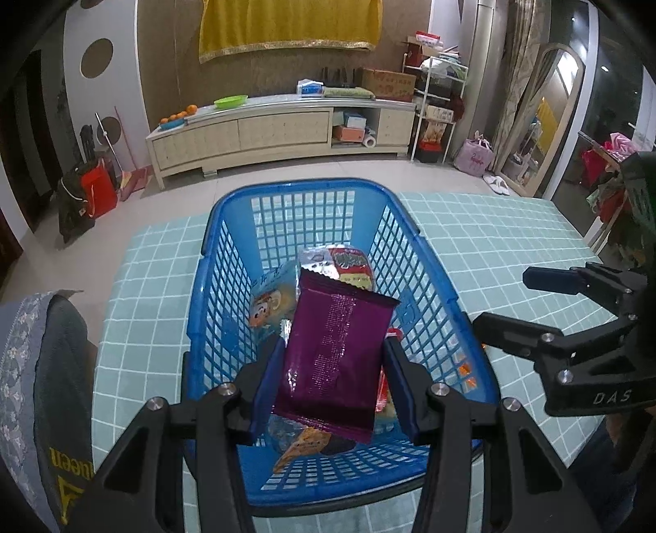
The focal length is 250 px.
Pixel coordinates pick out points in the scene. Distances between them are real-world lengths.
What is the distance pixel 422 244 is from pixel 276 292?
14.8cm

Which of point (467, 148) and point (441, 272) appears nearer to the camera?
point (441, 272)

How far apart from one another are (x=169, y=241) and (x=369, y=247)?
324 millimetres

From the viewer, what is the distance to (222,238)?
208mm

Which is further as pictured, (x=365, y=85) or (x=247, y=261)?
(x=365, y=85)

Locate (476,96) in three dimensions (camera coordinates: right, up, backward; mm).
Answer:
(1028, 1272, -1230)

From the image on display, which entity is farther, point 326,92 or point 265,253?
point 326,92

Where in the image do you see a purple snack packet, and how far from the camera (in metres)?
(336, 357), 0.111 metres

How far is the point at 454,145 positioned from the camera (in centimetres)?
155.9

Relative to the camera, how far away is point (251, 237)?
0.862 ft

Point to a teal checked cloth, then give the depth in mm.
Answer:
(492, 230), 427 mm

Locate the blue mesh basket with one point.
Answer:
(287,187)

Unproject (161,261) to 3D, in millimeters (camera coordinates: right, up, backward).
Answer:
(-266, 21, -328)

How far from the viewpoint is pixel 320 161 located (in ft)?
4.848

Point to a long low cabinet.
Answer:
(283, 127)

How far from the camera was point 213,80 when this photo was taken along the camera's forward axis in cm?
113.5

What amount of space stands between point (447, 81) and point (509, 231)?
146.6 centimetres

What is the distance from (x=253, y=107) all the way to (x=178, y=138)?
46.3cm

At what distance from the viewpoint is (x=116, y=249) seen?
0.930m

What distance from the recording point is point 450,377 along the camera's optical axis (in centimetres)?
15.5

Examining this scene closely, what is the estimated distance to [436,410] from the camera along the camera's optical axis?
0.067 metres
